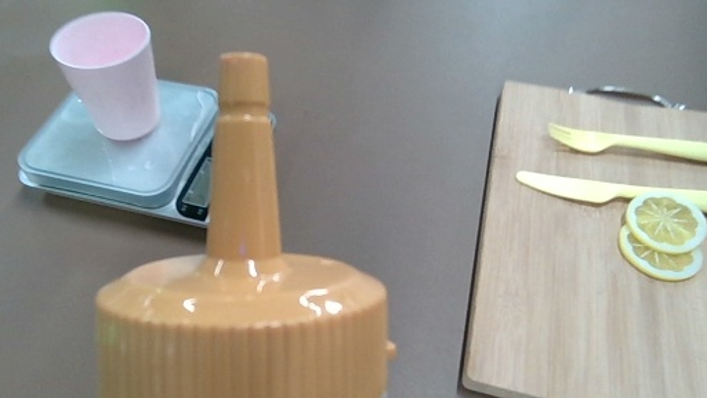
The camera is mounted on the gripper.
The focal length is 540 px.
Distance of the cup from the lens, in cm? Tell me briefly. The cup sits about 42.3 centimetres away.
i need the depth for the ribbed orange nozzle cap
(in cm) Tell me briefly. Roughly 7.7 centimetres.
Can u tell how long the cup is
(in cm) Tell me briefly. It measures roughly 10.2 centimetres.
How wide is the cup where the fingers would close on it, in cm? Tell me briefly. I'd estimate 6.6 centimetres.
